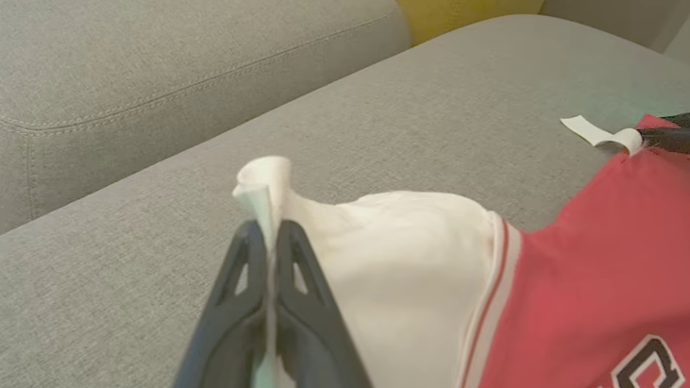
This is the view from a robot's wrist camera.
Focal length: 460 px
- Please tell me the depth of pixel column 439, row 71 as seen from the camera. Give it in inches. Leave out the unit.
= 17.1
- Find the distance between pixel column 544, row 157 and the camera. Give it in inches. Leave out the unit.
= 13.3
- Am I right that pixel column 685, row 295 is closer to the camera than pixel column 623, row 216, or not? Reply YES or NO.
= YES
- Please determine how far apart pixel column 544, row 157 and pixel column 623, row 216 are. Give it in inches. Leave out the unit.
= 2.6
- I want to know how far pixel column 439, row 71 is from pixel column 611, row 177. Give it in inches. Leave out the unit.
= 6.8
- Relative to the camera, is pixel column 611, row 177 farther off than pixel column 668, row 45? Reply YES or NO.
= NO
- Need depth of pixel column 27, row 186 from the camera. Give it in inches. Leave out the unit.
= 13.5
